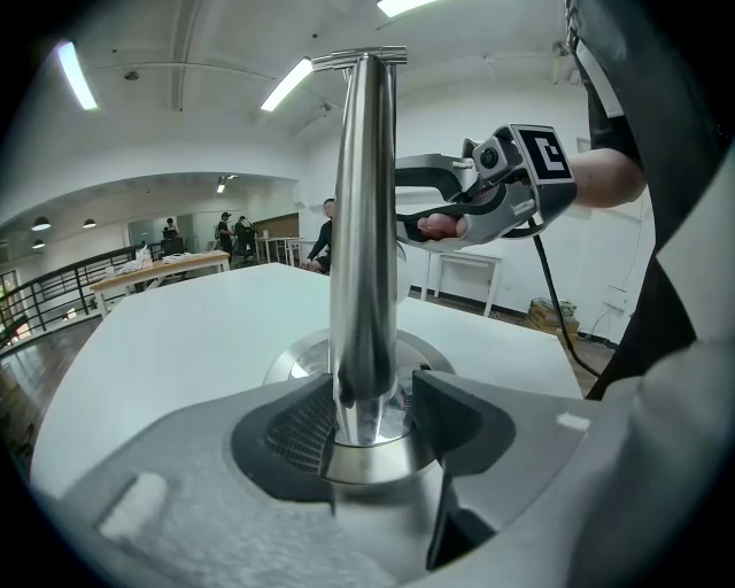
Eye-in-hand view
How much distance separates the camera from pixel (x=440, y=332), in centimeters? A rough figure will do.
23
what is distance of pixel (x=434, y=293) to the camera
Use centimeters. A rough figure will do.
243
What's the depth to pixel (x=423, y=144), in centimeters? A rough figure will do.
189
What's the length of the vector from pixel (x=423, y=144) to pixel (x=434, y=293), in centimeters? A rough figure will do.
211
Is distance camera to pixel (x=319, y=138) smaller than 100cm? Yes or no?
no
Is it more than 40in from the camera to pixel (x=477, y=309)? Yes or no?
yes
